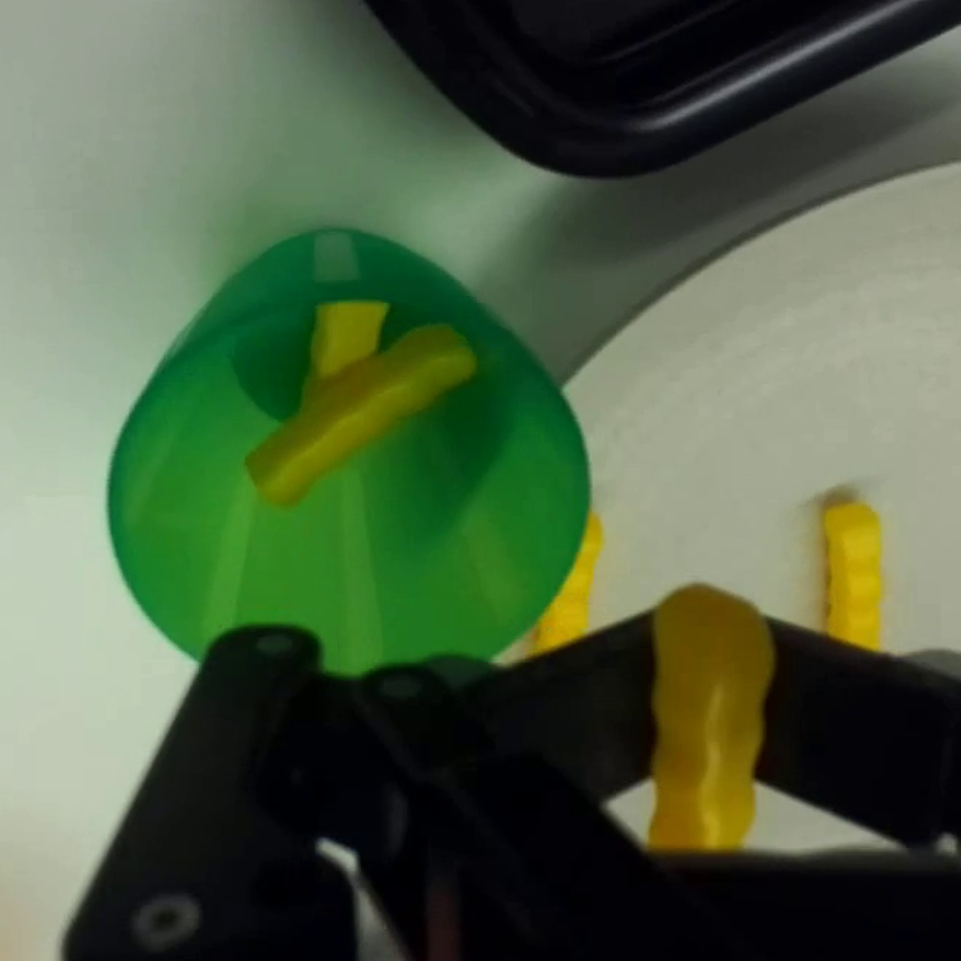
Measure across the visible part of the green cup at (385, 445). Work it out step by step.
Real span: about 8.9 cm
Edges: (193, 654), (499, 323)
Apparent span = sqrt((499 - 193)^2 + (654 - 323)^2) = 451 px
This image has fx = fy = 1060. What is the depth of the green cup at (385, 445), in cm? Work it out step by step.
Depth = focal length * real span / apparent span = 1060 * 8.9 / 451 = 20.9 cm
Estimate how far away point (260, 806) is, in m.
0.10
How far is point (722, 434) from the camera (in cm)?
25.7
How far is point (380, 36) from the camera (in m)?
0.21
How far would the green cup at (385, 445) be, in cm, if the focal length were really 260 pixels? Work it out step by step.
Depth = focal length * real span / apparent span = 260 * 8.9 / 451 = 5.1 cm
